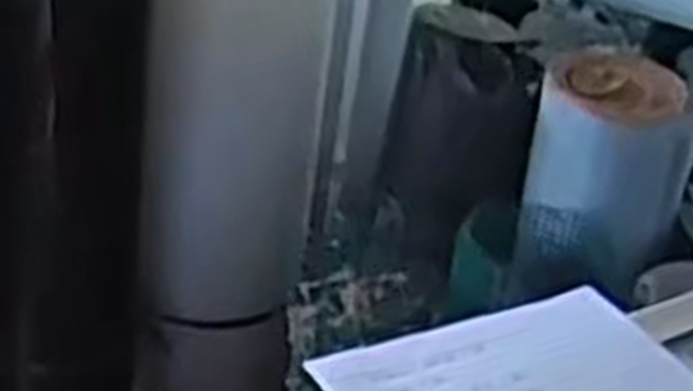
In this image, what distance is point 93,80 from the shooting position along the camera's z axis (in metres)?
1.291

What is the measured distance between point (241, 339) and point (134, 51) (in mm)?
429

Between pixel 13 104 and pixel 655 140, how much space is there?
1.947 feet

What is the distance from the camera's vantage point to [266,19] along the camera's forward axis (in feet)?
4.916

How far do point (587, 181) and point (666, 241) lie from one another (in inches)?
4.46

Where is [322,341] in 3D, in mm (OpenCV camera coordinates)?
(-17, 105, 1026)

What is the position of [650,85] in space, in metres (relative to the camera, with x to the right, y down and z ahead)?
(0.238, -0.086, 1.118)

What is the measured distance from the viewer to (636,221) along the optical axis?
1116 mm

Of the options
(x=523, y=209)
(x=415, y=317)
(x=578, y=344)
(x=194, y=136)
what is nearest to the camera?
(x=578, y=344)

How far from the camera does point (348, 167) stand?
6.401ft

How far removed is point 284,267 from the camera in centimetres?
162.6

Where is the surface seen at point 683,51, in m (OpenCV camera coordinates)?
(0.346, -0.148, 1.468)

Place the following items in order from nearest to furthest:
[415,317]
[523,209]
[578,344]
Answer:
[578,344], [415,317], [523,209]

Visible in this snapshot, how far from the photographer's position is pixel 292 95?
5.089 ft

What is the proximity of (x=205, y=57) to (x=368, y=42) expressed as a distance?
0.462m

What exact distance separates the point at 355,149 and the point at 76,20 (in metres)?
0.781

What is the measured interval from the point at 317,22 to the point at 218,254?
28.2cm

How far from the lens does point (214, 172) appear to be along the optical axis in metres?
1.551

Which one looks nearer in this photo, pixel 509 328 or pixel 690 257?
pixel 509 328

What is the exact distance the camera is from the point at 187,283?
1580 millimetres

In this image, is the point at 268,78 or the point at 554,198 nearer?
the point at 554,198

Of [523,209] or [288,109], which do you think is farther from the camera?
[288,109]

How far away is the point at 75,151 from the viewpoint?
1.319 meters
